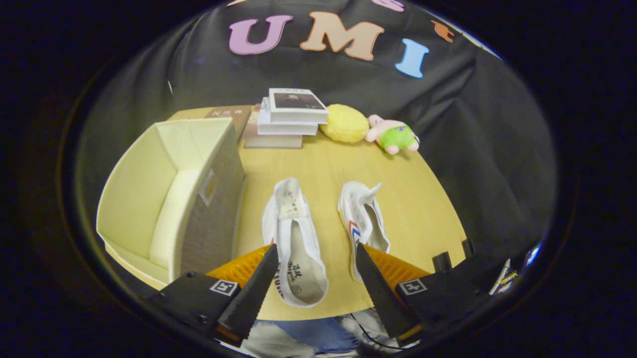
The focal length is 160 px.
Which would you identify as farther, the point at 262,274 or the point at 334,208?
the point at 334,208

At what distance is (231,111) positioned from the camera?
0.475 m

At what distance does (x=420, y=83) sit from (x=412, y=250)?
3.146 feet

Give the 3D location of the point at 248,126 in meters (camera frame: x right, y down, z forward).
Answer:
(-0.219, -0.201, 0.422)

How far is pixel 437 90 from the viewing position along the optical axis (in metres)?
0.628

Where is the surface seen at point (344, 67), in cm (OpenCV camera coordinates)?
(11.1, -66.4, 59.3)

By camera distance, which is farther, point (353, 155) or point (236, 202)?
point (353, 155)

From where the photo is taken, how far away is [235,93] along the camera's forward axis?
639mm

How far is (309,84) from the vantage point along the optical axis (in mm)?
671

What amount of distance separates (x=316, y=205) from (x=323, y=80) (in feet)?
2.352

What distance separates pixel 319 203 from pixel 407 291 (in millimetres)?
312

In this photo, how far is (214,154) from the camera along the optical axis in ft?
0.554

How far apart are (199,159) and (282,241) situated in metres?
0.265

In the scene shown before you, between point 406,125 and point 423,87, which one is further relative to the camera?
point 423,87

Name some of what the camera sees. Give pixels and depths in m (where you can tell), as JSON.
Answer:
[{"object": "open storage box", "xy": [149, 199]}, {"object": "yellow plush", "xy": [344, 124], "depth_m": 0.469}, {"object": "wooden table", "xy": [408, 199], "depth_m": 0.430}]

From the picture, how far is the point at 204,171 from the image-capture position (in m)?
0.146

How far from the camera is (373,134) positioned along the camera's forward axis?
554mm

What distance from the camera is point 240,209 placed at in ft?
0.997
